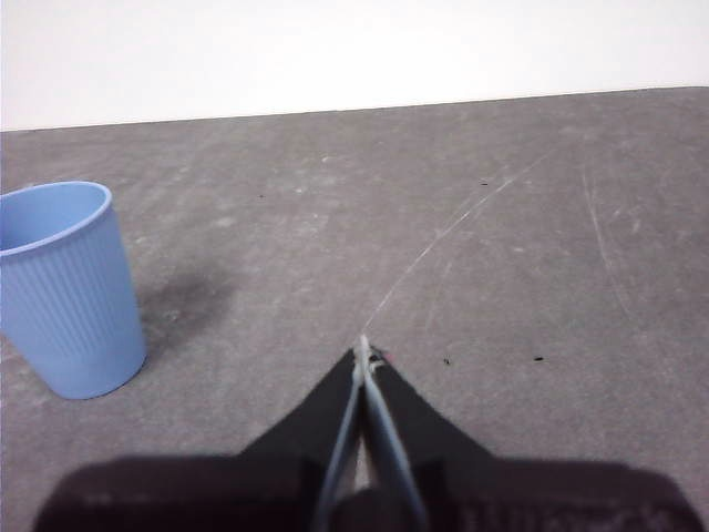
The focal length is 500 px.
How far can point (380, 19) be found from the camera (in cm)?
65.5

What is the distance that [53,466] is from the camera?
0.255 metres

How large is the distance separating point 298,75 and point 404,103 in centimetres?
15.5

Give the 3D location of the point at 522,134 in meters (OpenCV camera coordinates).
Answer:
(0.186, -0.152, 0.585)

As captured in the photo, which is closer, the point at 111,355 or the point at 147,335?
the point at 111,355

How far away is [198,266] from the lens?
1.325 feet

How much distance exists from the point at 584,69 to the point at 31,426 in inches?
28.13

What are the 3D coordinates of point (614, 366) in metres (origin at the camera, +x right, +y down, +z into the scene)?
(0.140, 0.057, 0.280)

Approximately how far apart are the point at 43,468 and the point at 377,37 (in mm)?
607

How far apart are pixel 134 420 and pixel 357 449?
0.203 meters

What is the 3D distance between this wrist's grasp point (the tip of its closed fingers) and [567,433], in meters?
0.162

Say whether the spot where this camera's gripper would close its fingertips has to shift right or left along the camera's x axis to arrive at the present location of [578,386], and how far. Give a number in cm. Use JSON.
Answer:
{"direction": "right", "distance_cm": 11.6}

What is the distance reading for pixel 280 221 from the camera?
458 millimetres

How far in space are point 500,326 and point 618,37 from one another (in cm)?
52.9

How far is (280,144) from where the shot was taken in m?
0.624

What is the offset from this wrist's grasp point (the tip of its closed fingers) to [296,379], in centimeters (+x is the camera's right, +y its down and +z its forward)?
(-3.9, 4.2, 15.9)

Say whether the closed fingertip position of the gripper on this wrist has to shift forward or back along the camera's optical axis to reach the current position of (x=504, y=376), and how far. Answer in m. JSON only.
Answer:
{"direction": "forward", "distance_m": 0.147}

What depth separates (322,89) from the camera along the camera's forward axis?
2.329 feet

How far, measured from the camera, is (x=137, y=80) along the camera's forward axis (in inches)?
28.19

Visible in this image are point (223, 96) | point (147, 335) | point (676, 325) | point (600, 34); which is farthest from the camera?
point (223, 96)

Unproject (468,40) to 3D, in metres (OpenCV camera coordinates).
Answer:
(0.138, -0.296, 0.662)

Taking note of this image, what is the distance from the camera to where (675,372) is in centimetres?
27.2

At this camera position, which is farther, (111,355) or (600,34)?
(600,34)

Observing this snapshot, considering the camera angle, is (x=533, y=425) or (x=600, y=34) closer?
(x=533, y=425)

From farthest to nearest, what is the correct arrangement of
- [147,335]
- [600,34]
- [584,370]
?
1. [600,34]
2. [147,335]
3. [584,370]

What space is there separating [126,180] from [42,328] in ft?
1.157

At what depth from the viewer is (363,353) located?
125 mm
